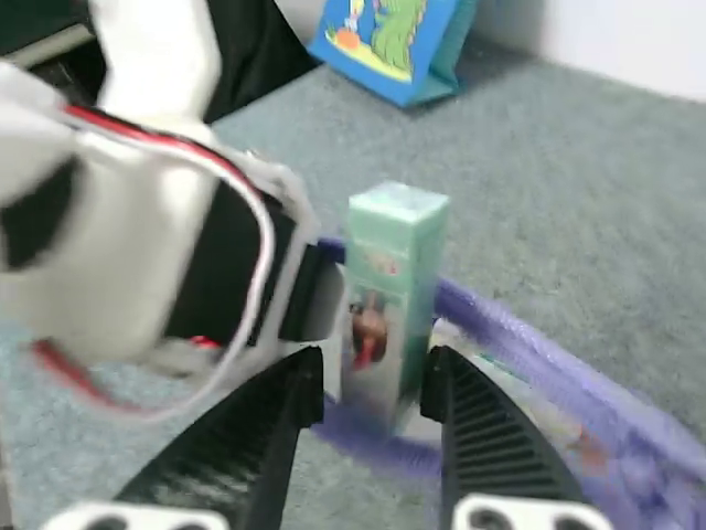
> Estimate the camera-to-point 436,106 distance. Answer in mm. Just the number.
486
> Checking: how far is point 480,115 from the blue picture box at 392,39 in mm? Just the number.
144
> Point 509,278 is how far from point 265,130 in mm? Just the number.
306
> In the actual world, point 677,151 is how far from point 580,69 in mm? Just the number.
152
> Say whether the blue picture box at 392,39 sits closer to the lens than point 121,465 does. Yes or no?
no
